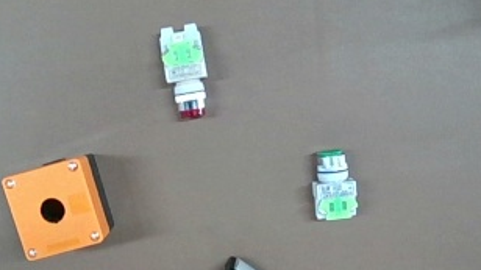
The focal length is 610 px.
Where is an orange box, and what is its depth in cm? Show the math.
Pixel: (60, 209)
Edges: (46, 164), (71, 249)
Size in pixels = √((71 - 46)² + (249 - 164)²) = 89 px
Physical size ≈ 7.7 cm
Depth = focal length · physical size / size in pixels = 610 · 7.7 / 89 = 52.8 cm
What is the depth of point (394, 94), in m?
0.573
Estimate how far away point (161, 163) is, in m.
0.583
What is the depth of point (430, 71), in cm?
57.0
